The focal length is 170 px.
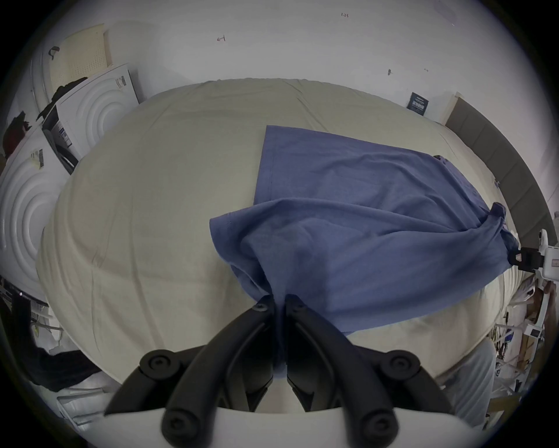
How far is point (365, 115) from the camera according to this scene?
400mm

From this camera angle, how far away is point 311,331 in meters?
0.065

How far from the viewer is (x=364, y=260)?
168 mm

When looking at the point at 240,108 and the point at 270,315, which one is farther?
the point at 240,108

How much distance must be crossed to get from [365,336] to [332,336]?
0.129 m

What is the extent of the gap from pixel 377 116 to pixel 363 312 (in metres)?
0.585

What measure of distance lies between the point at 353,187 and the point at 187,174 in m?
0.255

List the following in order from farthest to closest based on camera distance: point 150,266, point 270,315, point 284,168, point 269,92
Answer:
point 269,92 > point 284,168 > point 150,266 > point 270,315

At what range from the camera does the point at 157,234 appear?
17.7 centimetres

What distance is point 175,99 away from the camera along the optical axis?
1.538ft

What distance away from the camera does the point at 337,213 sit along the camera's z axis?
0.187m

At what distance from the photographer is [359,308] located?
0.143 meters

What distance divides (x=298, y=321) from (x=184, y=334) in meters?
0.136

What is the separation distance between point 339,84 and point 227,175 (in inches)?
40.32

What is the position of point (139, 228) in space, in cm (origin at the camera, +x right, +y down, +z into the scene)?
(-19.7, 0.5, 17.8)

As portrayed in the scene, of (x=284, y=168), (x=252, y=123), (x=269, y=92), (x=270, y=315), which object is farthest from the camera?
(x=269, y=92)

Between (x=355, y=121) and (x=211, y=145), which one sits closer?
(x=211, y=145)

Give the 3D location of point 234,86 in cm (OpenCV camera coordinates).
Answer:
(-18.7, -56.8, 51.2)

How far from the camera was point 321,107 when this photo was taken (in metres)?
0.388

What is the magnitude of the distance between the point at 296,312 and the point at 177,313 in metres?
0.138

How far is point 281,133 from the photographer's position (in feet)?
0.933

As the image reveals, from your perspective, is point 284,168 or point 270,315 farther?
point 284,168

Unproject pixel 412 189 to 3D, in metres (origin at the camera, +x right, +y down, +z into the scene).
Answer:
(0.244, -0.065, 0.237)
